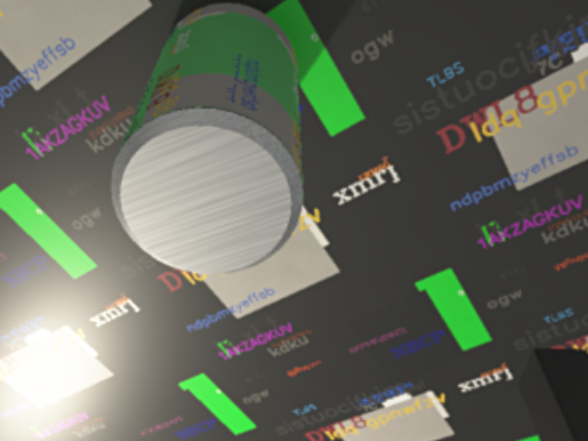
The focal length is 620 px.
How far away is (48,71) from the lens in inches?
12.14

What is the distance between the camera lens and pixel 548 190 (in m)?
0.353

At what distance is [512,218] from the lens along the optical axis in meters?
0.363

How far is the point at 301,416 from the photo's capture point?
1.504ft

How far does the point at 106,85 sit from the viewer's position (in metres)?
0.313

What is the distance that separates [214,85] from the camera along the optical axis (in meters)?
0.210

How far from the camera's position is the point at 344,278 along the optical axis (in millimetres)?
385

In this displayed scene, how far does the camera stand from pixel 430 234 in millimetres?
368

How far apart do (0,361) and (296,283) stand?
22.4cm

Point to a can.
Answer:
(214, 146)

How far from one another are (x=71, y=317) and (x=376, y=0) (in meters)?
0.267

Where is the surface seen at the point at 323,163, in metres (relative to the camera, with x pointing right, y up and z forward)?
(0.015, 0.030, 0.341)

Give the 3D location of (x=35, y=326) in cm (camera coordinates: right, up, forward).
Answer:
(-17.6, -7.2, 40.4)
